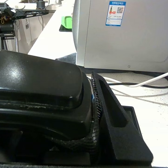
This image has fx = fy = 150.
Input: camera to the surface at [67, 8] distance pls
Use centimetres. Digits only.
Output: 135.9
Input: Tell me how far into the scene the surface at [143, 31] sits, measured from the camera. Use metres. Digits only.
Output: 0.469
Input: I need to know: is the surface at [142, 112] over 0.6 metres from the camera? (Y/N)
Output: N.
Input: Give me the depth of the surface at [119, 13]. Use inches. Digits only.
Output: 17.1
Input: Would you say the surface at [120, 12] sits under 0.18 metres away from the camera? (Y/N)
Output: N.
